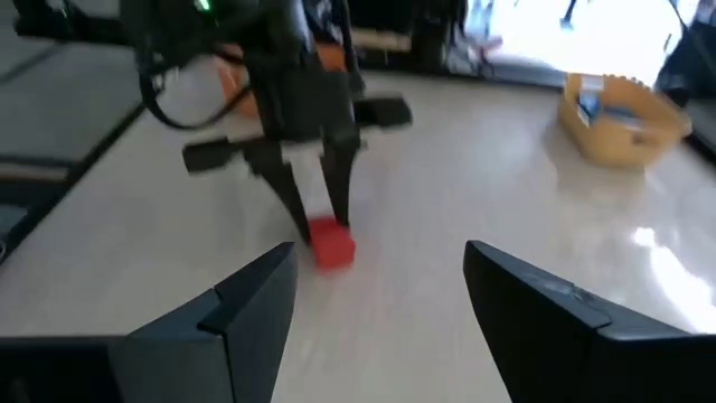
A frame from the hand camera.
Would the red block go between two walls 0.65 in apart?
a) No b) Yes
a
